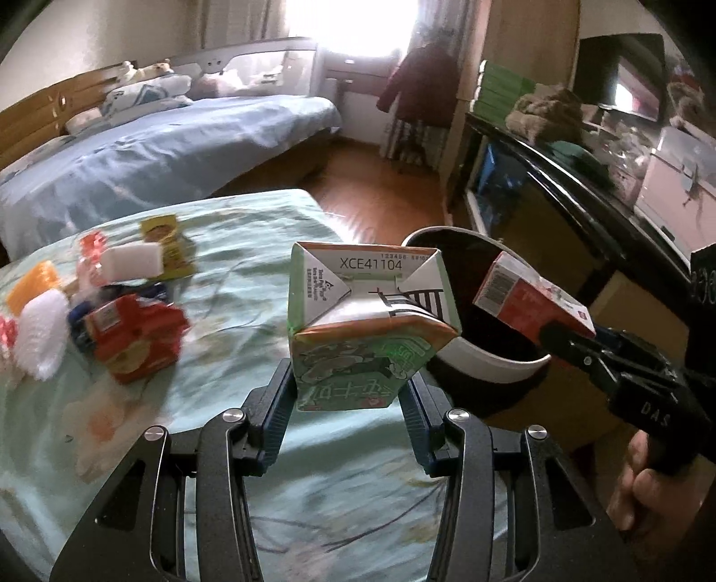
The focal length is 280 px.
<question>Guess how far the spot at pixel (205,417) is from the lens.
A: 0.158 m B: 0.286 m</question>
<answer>A: 0.158 m</answer>
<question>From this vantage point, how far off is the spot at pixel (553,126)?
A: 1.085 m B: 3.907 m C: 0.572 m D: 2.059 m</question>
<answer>C: 0.572 m</answer>
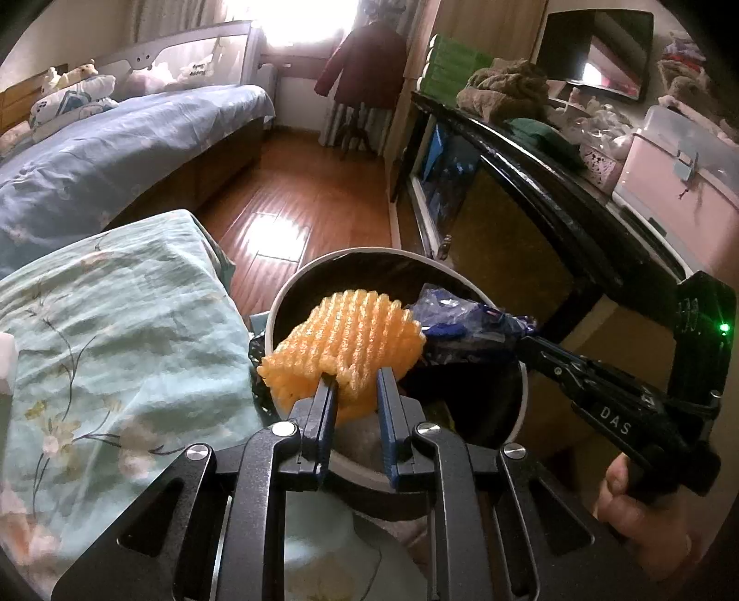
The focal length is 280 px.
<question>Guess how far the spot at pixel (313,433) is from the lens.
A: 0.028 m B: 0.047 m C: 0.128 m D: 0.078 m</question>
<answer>D: 0.078 m</answer>
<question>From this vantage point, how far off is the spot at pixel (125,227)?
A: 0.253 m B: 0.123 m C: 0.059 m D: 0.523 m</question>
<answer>A: 0.253 m</answer>
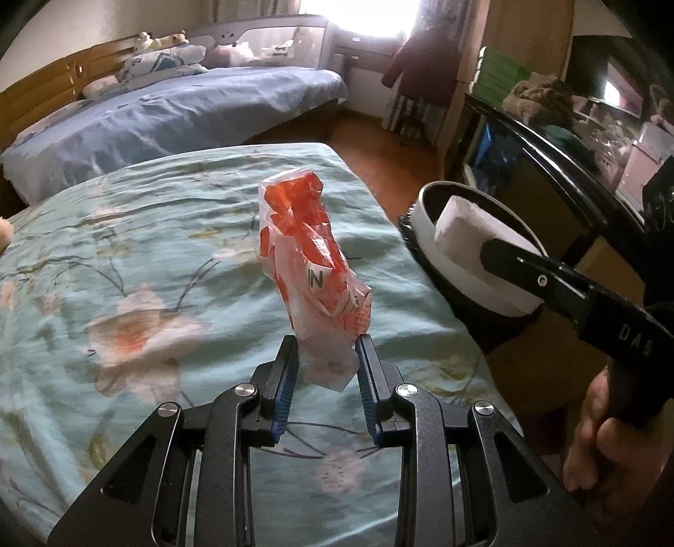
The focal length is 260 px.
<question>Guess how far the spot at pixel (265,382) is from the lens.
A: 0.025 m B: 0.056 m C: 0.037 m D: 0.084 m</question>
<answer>D: 0.084 m</answer>
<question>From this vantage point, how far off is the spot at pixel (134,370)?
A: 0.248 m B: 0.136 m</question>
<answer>B: 0.136 m</answer>
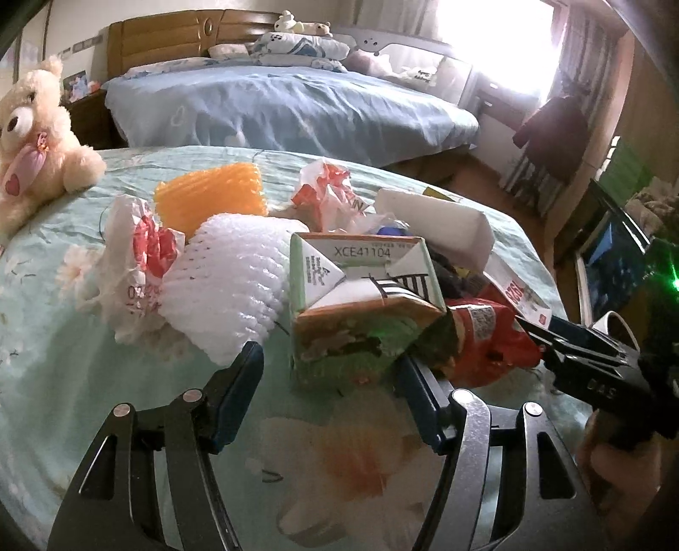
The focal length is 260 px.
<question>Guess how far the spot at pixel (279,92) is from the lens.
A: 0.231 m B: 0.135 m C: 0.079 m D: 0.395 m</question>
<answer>D: 0.395 m</answer>
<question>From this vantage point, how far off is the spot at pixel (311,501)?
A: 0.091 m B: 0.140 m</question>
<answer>A: 0.091 m</answer>
